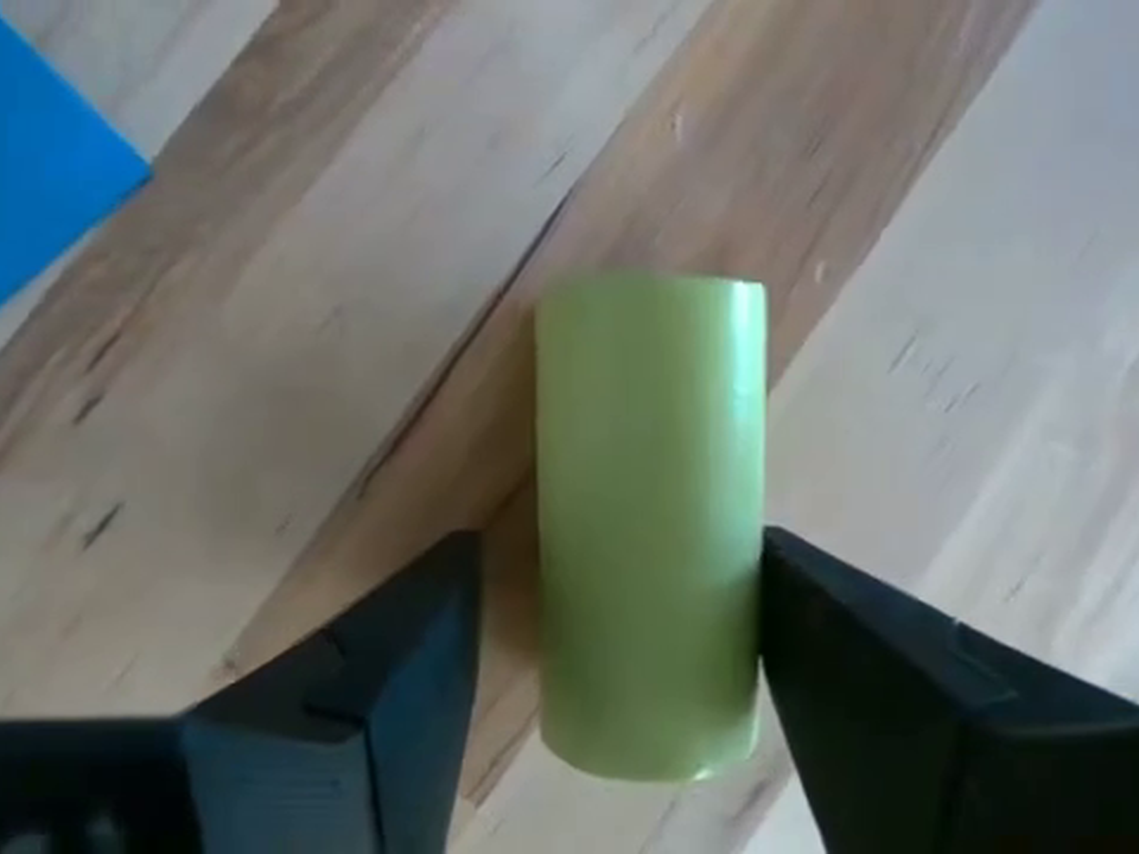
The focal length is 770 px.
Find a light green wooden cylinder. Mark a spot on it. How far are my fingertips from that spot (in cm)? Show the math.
Where the fingertips would meet: pixel (627, 559), depth ≈ 10.9 cm
Light green wooden cylinder: pixel (646, 523), depth ≈ 9.2 cm
Ahead = object depth - fingertip depth = 9.2 - 10.9 = -1.7 cm
Right of the fingertips ≈ 0.1 cm
Down from the fingertips ≈ -0.7 cm
Distance = √(ahead² + right² + down²) = √((-1.7)² + 0.1² + (-0.7)²) = 1.8 cm
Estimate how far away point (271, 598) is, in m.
0.103
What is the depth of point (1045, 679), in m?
0.064
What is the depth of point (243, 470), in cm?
10.1
